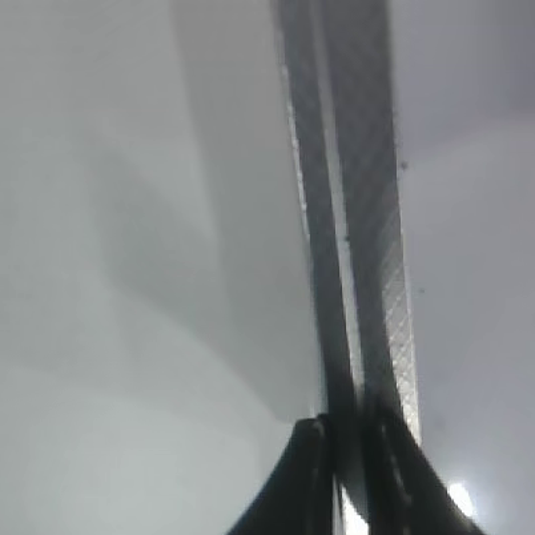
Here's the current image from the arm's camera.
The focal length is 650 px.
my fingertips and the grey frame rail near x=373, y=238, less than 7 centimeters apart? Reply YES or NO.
YES
